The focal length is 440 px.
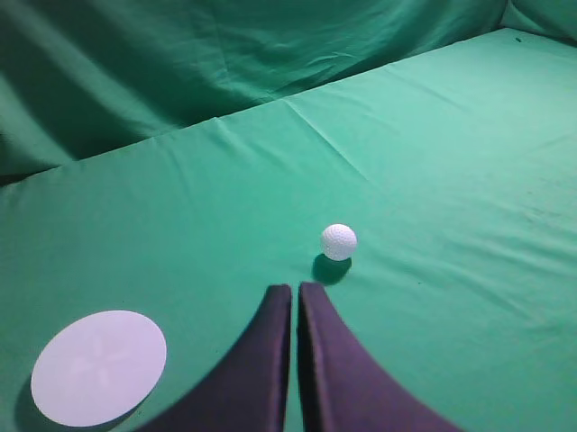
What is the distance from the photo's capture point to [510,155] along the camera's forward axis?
60.2 centimetres

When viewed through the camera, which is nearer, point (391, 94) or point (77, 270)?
point (77, 270)

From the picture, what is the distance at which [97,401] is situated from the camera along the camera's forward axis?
15.18 inches

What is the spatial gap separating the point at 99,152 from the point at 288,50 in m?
0.377

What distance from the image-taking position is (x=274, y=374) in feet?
0.247

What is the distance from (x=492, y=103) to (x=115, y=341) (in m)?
0.635

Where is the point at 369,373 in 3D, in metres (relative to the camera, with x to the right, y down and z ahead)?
(0.014, 0.030, 0.077)

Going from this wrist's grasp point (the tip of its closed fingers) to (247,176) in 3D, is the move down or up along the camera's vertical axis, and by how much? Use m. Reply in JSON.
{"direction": "up", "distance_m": 0.066}

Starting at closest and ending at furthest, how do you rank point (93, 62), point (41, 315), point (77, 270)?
point (41, 315)
point (77, 270)
point (93, 62)

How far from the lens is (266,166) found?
25.55 inches

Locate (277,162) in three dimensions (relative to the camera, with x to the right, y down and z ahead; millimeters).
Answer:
(-17, -56, 652)

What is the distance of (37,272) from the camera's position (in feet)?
1.741

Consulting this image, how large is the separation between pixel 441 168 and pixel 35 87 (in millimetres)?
592

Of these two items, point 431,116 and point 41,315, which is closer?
point 41,315

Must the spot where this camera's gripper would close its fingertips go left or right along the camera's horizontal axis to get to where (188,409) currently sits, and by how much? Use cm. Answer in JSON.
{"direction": "left", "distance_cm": 1.7}

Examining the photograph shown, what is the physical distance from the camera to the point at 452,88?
0.765 metres

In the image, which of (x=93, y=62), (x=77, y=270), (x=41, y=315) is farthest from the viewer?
(x=93, y=62)

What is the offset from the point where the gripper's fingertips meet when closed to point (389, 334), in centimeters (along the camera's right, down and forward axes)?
(9.1, 9.3, 29.3)

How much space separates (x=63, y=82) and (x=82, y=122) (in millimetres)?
69

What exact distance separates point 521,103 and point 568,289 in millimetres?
374

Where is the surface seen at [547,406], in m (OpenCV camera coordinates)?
(0.203, 0.162, 0.350)

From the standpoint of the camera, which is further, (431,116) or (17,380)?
(431,116)

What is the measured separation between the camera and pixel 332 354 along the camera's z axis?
0.270 ft

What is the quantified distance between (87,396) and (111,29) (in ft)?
1.679

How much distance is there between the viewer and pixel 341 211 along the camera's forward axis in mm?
553

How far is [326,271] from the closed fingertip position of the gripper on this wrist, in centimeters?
36.4

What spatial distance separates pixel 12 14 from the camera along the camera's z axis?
595 millimetres
